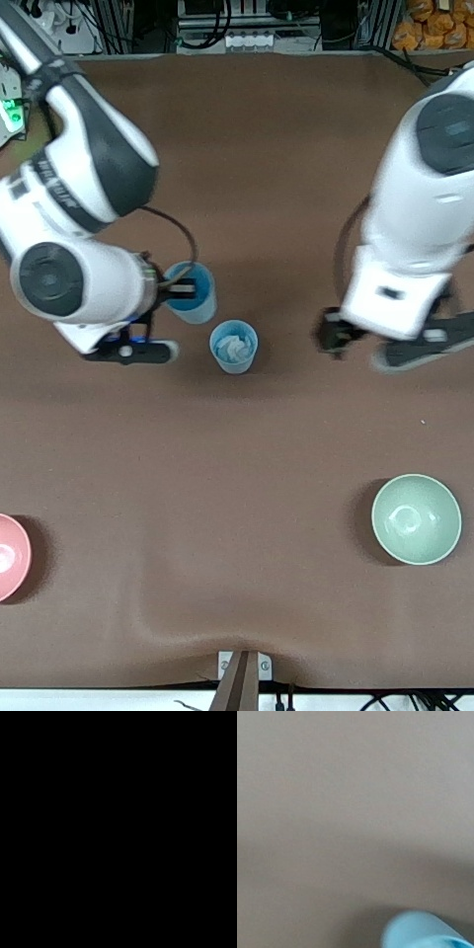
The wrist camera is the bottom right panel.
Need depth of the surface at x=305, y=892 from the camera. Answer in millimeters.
390 mm

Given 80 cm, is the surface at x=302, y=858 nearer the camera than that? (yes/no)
yes

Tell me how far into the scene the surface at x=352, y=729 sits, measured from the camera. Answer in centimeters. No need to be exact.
37 cm

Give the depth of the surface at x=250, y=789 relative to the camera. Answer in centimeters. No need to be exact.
37 cm

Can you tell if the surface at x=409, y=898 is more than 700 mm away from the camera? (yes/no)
no

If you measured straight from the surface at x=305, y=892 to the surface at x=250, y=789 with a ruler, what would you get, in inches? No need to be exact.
4 in

